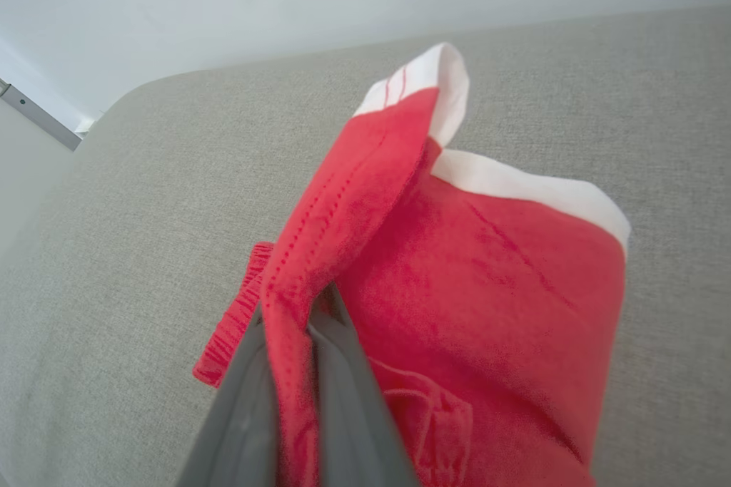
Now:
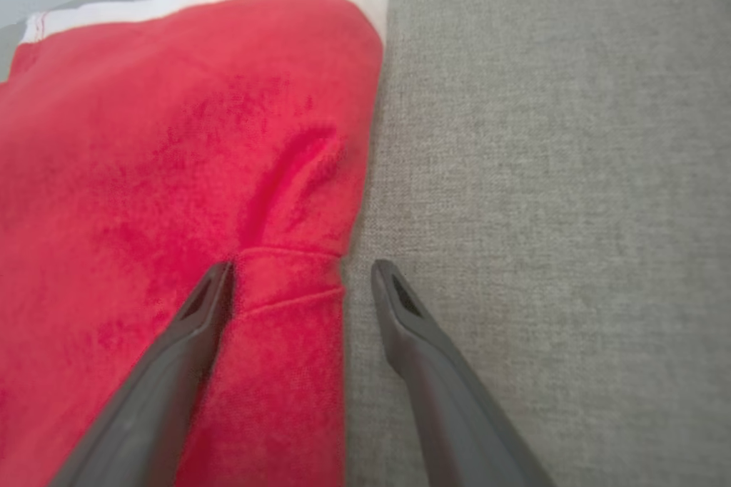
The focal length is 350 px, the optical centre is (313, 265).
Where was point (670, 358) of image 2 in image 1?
out of view
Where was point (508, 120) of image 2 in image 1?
[650, 356]
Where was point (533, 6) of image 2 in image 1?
[694, 246]
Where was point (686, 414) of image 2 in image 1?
out of view
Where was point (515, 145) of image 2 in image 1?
[651, 382]
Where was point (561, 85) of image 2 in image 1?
[702, 337]
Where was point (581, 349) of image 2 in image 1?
out of view
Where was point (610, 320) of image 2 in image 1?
out of view
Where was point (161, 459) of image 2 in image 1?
on the gripper
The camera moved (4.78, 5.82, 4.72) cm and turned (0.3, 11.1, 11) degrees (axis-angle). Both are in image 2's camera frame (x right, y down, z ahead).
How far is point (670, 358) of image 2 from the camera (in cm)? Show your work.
Match in image 1: out of view, so can't triangulate
Depth ~ 7.5 cm
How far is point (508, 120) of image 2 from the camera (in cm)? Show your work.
Match in image 1: (650, 356)
Lens distortion: too large to triangulate
Depth ~ 10.7 cm
